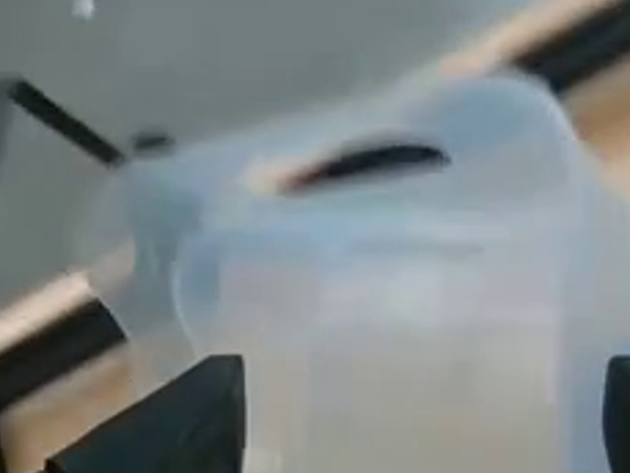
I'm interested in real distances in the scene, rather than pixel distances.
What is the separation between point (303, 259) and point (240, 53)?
1.253 m

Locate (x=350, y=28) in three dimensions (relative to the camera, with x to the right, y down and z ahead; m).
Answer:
(0.061, -0.345, 1.488)

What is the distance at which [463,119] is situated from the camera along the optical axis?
1.155 feet

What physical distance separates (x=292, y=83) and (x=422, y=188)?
1176mm

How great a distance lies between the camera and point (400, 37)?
4.749 feet

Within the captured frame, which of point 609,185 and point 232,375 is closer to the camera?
point 232,375

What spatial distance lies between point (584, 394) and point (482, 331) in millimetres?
41

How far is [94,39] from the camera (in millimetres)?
1677

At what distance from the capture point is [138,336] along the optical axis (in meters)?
0.375

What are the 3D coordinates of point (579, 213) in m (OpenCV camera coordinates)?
(0.098, -0.009, 0.325)

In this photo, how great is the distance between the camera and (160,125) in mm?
1565

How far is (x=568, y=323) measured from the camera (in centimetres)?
30.9

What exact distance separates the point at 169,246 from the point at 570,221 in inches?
6.41

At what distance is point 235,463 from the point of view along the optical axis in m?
0.102

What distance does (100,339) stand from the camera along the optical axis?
38.7cm

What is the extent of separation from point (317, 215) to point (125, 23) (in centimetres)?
141.2

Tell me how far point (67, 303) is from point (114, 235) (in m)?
0.037

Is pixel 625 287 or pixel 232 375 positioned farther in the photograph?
pixel 625 287

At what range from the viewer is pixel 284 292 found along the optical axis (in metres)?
0.346

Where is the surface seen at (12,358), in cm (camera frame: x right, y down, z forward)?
(-13.2, 5.4, 39.7)
